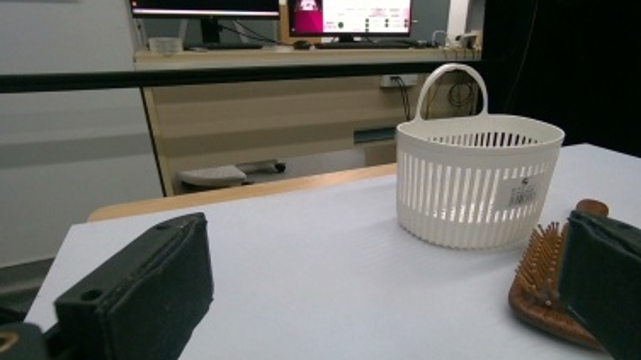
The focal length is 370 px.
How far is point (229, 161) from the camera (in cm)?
149.1
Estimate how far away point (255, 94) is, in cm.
141.9
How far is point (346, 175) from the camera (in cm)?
57.6
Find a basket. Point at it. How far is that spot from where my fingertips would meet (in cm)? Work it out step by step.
Where the fingertips would meet: at (375, 229), depth ≈ 11.4 cm
Basket: at (476, 180), depth ≈ 30.8 cm
Ahead = object depth - fingertip depth = 30.8 - 11.4 = 19.4 cm
Right of the fingertips ≈ 10.1 cm
Down from the fingertips ≈ -2.7 cm
Straight-line distance = √(ahead² + right² + down²) = √(19.4² + 10.1² + (-2.7)²) = 22.0 cm
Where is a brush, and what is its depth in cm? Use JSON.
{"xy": [546, 281], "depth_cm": 24.9}
